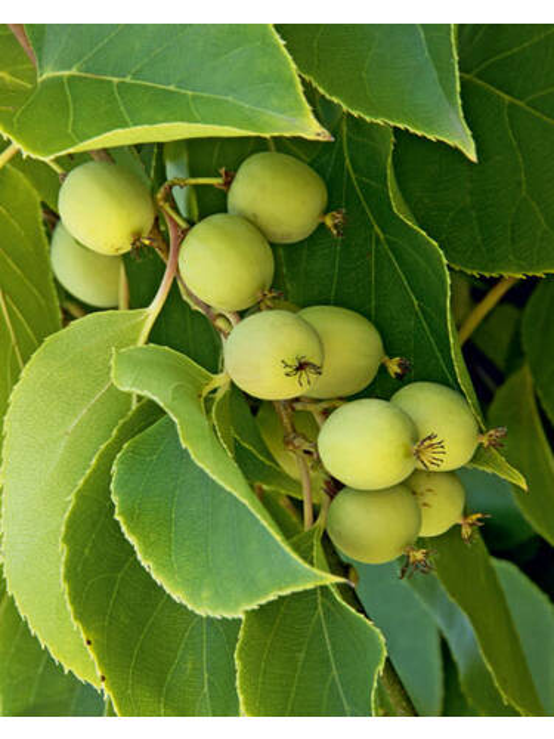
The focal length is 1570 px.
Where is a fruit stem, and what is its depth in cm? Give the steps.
Location: (166, 278)
Edge pixels: (144, 343), (178, 223)
Span in pixels = sqrt((178 - 144)**2 + (343 - 223)**2) = 125 px
Real span ~ 3.2 cm
Depth = focal length * real span / span in pixels = 1570 * 3.2 / 125 = 40.2 cm
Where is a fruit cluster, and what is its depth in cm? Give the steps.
Location: (291, 351)
Edge pixels: (99, 161), (457, 522)
Span in pixels = sqrt((457 - 99)**2 + (522 - 161)**2) = 508 px
Real span ~ 12.7 cm
Depth = focal length * real span / span in pixels = 1570 * 12.7 / 508 = 39.2 cm
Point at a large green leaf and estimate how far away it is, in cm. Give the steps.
Location: (364, 254)
Edge pixels: (284, 142), (523, 485)
Span in pixels = sqrt((523 - 284)**2 + (485 - 142)**2) = 418 px
Real span ~ 11.2 cm
Depth = focal length * real span / span in pixels = 1570 * 11.2 / 418 = 42.1 cm
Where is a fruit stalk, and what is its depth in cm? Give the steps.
Location: (299, 458)
Edge pixels: (282, 401), (312, 525)
Span in pixels = sqrt((312 - 282)**2 + (525 - 401)**2) = 128 px
Real span ~ 3.3 cm
Depth = focal length * real span / span in pixels = 1570 * 3.3 / 128 = 40.5 cm
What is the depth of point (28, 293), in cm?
46.8
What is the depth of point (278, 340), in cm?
37.4
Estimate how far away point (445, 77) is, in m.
0.365
